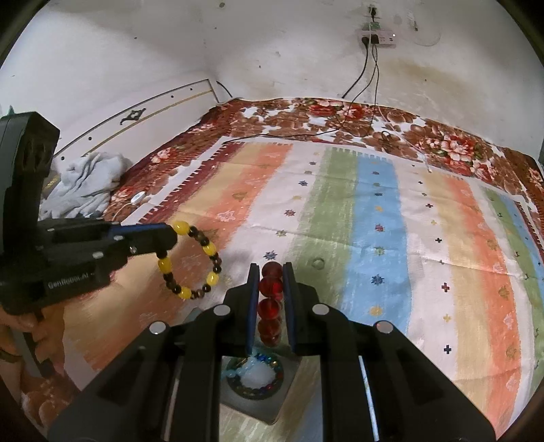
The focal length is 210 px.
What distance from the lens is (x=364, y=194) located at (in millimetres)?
467

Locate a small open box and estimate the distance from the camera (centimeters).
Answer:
[253,381], 20.5 centimeters

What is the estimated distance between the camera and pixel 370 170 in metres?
0.547

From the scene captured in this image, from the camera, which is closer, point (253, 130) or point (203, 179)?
point (203, 179)

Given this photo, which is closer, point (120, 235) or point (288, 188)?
point (120, 235)

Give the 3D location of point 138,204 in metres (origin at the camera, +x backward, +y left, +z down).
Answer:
(-0.506, 0.380, -0.044)

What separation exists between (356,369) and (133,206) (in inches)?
24.41

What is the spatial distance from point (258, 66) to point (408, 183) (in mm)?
1000

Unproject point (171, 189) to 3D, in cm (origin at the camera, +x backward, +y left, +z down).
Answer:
(-55.8, 29.5, -9.0)

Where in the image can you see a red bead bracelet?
(270, 299)

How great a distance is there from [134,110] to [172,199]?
0.607 meters

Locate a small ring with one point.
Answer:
(319, 262)

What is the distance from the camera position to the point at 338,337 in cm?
6.1

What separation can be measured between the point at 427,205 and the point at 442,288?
239 mm

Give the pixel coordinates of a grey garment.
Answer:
(85, 184)

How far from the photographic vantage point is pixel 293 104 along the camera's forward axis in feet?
3.139

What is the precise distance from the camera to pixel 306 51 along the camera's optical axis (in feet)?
2.604

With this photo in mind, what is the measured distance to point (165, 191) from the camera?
1.814ft

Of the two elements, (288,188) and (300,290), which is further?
(288,188)

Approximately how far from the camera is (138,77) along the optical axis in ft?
2.198

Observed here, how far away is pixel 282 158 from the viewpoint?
0.628 m
